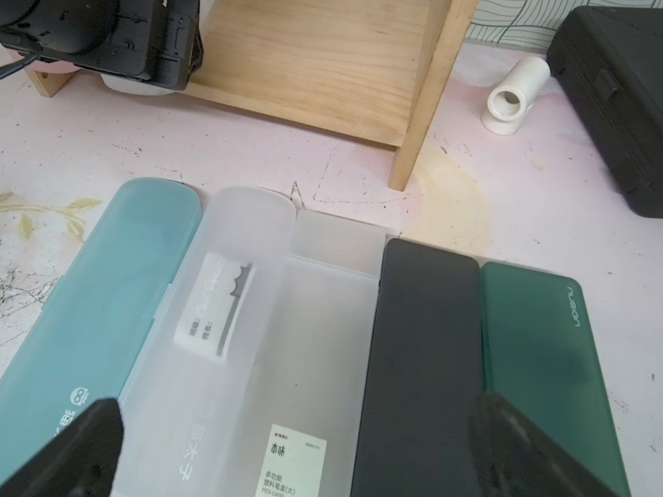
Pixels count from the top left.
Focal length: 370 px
| left or right the dark green case at pixel [539, 347] | right |
| the dark green case at pixel [539, 347] distance along gripper axis (inches) | 4.6 |
| the light blue case at pixel [70, 368] lateral displacement (inches; positive means right) | -5.7 |
